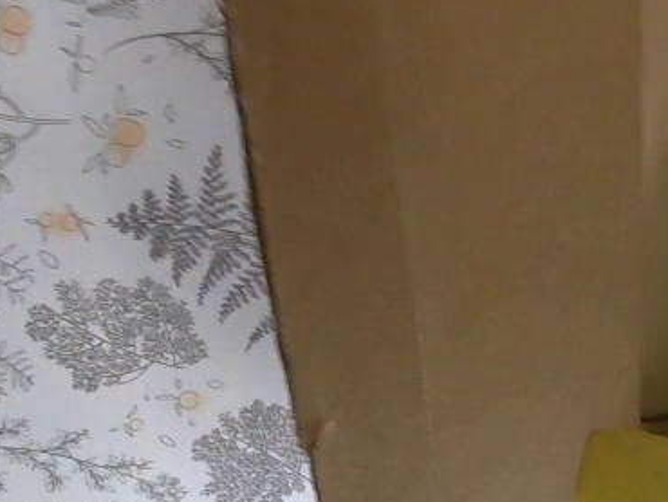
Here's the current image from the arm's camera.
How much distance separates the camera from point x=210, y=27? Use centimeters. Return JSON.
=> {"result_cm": 26.2}
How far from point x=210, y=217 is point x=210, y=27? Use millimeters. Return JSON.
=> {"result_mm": 76}
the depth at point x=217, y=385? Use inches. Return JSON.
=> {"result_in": 12.3}
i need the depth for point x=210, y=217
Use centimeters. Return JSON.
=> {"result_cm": 28.6}
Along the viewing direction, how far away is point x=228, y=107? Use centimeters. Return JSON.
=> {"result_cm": 27.4}
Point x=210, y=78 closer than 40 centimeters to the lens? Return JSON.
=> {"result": true}
